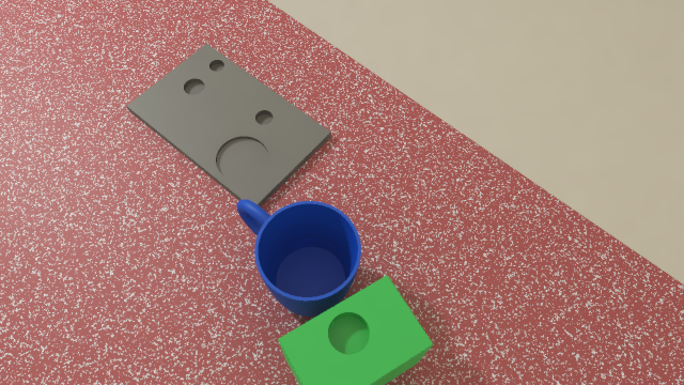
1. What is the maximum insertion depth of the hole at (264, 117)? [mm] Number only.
7
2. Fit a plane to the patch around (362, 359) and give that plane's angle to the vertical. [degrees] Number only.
90
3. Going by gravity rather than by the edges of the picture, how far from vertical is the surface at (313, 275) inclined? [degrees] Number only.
90
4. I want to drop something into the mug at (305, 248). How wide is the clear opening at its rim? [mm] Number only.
73
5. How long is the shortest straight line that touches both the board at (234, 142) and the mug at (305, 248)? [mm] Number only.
22
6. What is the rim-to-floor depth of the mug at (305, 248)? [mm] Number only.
71
